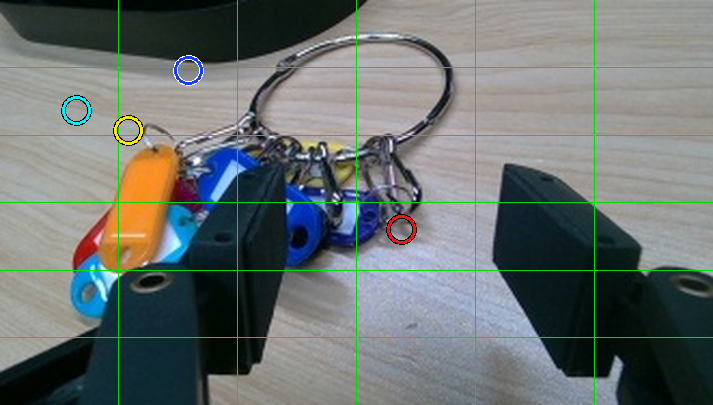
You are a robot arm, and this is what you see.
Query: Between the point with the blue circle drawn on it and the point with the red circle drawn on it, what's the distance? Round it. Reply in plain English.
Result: It's about 0.16m.
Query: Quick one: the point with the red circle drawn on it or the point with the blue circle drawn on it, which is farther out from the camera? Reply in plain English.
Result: The point with the blue circle drawn on it is further away.
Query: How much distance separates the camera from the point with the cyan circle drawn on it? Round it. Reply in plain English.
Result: I'd estimate 0.24m.
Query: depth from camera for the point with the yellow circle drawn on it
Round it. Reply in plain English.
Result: 0.22m or so.
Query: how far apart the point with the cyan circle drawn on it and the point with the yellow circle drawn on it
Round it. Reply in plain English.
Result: Somewhere around 0.04m.
